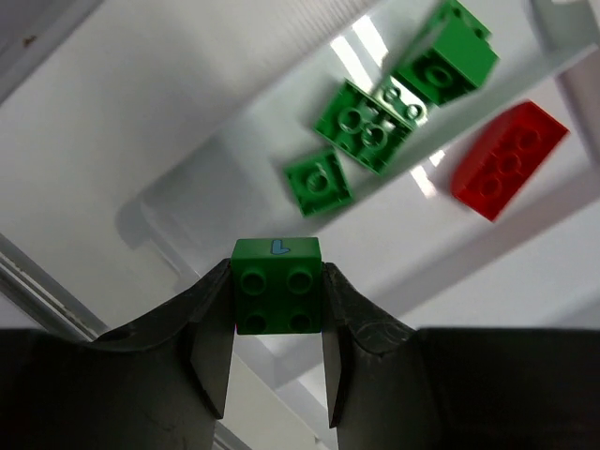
1. Kindly provide the distance between the green lego at <276, 271> and the red lego at <521, 136>. In inches, please. Round it.
7 inches
2. What is the true length of the small green brick at <367, 130>, not its size in pixels in inches? Round it.
2 inches
3. Does the small green brick at <367, 130> fit in 0.53 inches of space side to side? Return a boolean.
False
4. Is the breadth of the red lego at <521, 136> smaller than 2.1 inches? Return a boolean.
True
5. Can you tell me whether the small green brick at <367, 130> or the green lego at <276, 271> is closer to the camera?
The green lego
